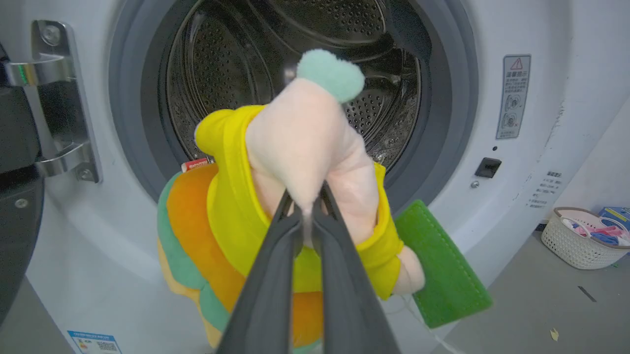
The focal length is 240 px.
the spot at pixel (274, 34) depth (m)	0.500
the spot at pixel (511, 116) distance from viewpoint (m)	0.230
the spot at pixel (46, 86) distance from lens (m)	0.186
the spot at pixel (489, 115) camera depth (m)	0.228
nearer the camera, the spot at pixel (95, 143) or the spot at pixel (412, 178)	spot at pixel (95, 143)
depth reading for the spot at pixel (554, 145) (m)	0.226
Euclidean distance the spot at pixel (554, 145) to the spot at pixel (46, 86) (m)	0.462
